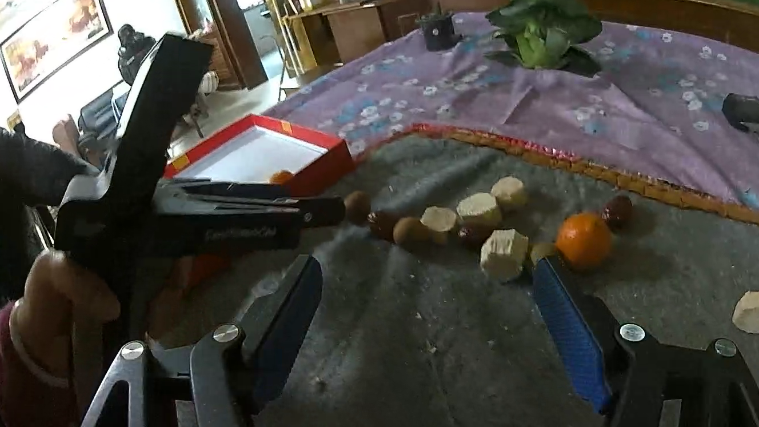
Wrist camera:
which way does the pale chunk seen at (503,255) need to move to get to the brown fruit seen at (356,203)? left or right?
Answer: left
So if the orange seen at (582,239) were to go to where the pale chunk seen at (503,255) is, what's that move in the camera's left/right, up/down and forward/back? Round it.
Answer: 5cm left, 1cm down, 1cm forward
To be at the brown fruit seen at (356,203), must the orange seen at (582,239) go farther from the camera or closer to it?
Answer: farther
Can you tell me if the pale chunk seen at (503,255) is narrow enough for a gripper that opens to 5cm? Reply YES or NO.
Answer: YES
